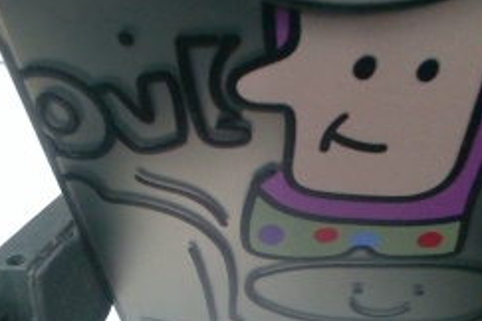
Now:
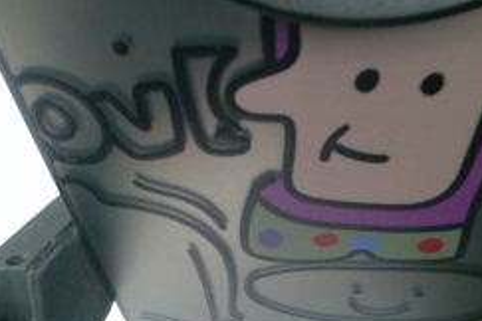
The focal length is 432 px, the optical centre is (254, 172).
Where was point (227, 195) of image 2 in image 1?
moved
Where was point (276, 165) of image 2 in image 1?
moved
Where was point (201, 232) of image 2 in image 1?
moved
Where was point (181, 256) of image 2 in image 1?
moved
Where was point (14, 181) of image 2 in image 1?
hidden
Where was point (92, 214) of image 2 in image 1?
on the gripper
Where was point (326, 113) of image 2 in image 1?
moved
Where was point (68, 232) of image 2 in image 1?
on the gripper
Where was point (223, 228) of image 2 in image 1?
moved
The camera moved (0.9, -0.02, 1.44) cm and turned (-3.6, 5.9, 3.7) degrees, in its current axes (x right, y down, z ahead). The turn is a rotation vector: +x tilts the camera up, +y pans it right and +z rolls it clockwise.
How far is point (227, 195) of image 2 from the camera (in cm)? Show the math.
Same point in image 1: it moved, so can't triangulate
Depth by eye ≈ 5.6 cm
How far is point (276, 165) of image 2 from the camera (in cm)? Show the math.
Same point in image 1: it moved, so can't triangulate
Depth by eye ≈ 5.2 cm
